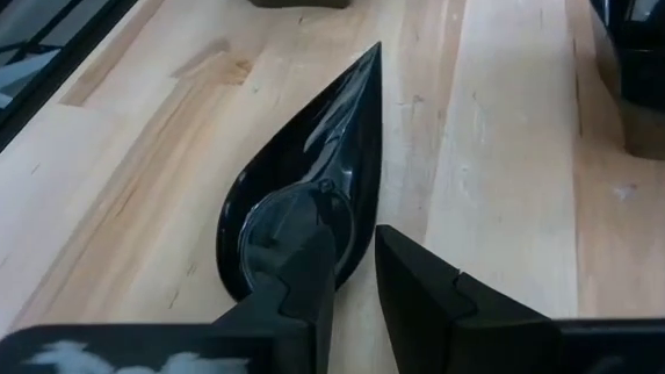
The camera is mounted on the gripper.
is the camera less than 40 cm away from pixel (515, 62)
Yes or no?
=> yes
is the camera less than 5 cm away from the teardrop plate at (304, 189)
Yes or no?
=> no
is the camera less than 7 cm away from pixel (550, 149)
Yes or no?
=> no
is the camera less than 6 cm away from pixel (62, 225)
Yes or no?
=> no
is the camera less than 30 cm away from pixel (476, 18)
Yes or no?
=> yes
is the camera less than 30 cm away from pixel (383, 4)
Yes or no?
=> yes
